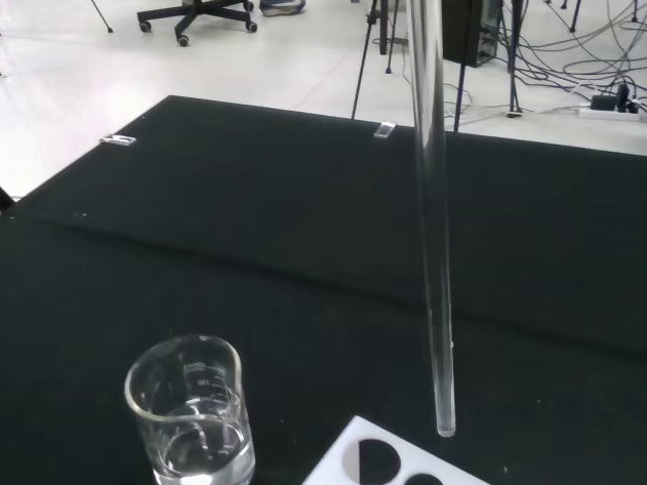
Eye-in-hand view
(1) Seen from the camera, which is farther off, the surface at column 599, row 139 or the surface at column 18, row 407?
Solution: surface at column 599, row 139
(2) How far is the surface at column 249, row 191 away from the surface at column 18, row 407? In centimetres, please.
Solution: 34.1
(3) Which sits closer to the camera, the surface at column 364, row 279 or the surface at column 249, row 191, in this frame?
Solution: surface at column 364, row 279
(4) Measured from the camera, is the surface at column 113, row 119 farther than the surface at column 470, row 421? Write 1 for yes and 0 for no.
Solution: 1
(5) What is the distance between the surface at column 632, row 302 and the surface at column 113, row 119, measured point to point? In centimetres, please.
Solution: 244.6
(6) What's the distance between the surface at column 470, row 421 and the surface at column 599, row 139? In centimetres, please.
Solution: 223.3
